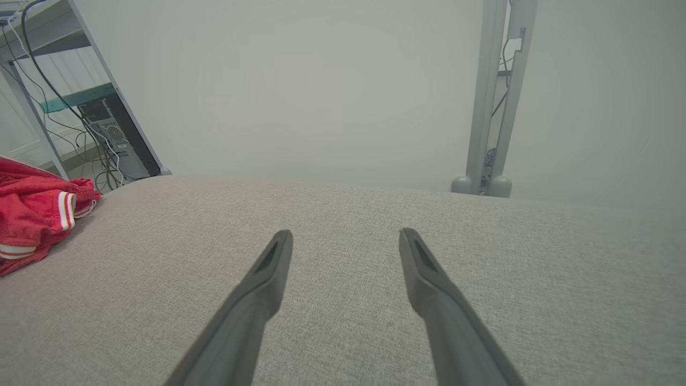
please estimate depth for the grey post at x=484, y=107

0.481 m

depth of the spot at pixel x=534, y=321

0.160 m

Is the distance from the camera to the spot at pixel x=50, y=335 smaller than the distance from the camera to the spot at pixel x=148, y=160? Return a boolean.

true

What's the distance to the spot at pixel x=606, y=356 from the camera position?

0.137 m

how much further back is the spot at pixel x=484, y=208 compared to the spot at pixel x=245, y=304

0.202 m

At what distance from the camera does the spot at pixel x=126, y=347 appear?

0.188 m

